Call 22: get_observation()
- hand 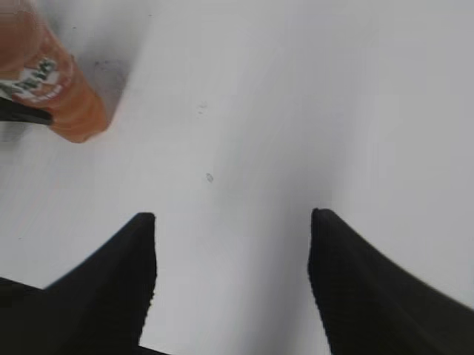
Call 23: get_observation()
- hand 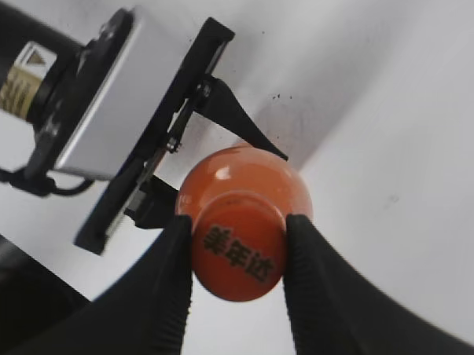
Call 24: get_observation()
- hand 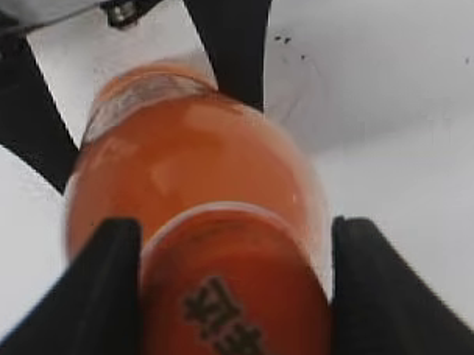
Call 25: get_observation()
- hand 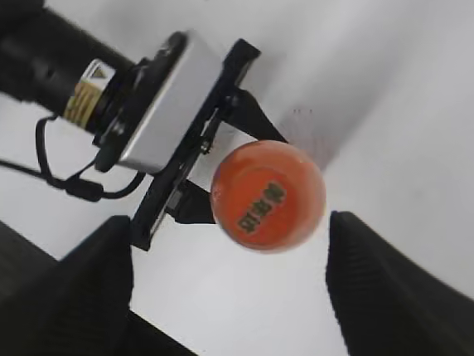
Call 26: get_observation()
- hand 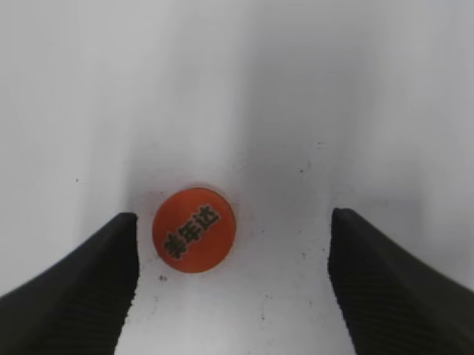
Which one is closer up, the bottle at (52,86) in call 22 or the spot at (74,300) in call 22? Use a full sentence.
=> Comparing the bottle at (52,86) in call 22 with the spot at (74,300) in call 22, the nearer to the camera is the spot at (74,300) in call 22.
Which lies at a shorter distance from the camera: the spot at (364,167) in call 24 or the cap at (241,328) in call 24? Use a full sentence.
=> Out of the spot at (364,167) in call 24 and the cap at (241,328) in call 24, closest to the camera is the cap at (241,328) in call 24.
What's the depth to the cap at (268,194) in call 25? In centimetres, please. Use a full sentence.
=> Looking through the camera, the cap at (268,194) in call 25 is about 15.3 centimeters away.
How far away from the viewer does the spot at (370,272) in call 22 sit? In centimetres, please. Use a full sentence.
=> The depth of the spot at (370,272) in call 22 is 8.2 centimeters.
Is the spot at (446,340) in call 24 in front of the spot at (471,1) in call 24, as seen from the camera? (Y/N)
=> Y
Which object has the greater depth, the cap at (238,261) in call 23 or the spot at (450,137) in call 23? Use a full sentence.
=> Of the pair the cap at (238,261) in call 23 and the spot at (450,137) in call 23, the one farther out is the spot at (450,137) in call 23.
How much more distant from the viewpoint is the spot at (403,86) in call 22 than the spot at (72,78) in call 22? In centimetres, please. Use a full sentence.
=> Measured from the camera, the spot at (403,86) in call 22 sits behind the spot at (72,78) in call 22 by 13.0 centimeters.
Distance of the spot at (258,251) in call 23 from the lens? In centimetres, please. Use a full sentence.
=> Measured from the camera, the spot at (258,251) in call 23 is 11.5 centimeters away.
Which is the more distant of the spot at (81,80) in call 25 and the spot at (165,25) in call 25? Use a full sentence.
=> Of the spot at (81,80) in call 25 and the spot at (165,25) in call 25, the more distant from the viewpoint is the spot at (165,25) in call 25.
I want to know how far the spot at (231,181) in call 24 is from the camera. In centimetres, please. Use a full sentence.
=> The z-distance from the camera to the spot at (231,181) in call 24 is 15.2 centimeters.
